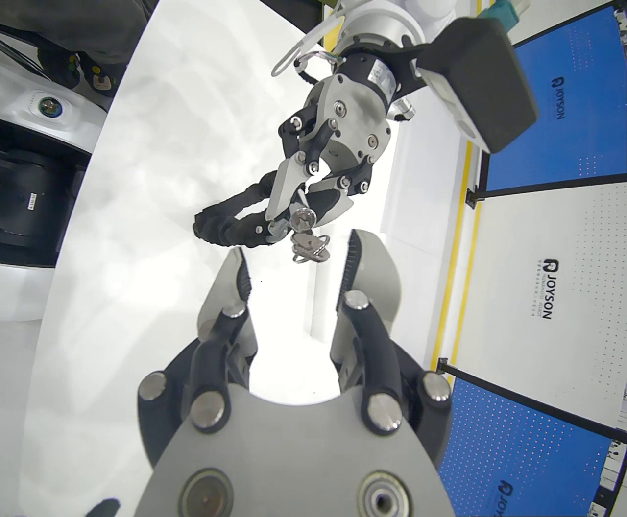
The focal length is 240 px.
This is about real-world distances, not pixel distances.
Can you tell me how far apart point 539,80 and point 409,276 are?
2178mm

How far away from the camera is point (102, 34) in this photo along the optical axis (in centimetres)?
40.6

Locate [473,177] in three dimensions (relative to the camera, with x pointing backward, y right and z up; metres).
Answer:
(-2.111, 1.590, 0.716)

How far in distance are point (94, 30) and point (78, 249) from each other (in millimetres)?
454

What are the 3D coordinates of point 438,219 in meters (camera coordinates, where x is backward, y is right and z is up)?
(-1.848, 1.073, 0.273)

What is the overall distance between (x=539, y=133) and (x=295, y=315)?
2597 millimetres

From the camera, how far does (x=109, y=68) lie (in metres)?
0.627

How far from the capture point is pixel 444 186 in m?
1.873

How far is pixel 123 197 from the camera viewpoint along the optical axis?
34.3 cm

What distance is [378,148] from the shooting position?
0.649 ft

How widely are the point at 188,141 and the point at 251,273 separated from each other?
25.5cm

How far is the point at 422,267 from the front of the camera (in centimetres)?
174.8

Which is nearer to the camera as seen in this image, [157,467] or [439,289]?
[157,467]

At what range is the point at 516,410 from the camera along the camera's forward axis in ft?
4.864

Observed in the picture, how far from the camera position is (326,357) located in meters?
0.542

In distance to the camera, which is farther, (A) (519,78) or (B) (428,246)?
(B) (428,246)

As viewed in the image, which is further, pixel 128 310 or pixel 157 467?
pixel 128 310

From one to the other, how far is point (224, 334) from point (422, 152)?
78.74 inches

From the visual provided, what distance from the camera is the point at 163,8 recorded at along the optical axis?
0.353 metres

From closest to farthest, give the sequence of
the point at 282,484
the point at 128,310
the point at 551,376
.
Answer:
the point at 282,484 < the point at 128,310 < the point at 551,376

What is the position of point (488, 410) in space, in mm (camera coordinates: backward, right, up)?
(-1616, 1362, -1176)

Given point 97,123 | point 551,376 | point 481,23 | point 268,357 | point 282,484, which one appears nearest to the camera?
point 282,484

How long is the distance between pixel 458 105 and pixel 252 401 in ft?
0.502
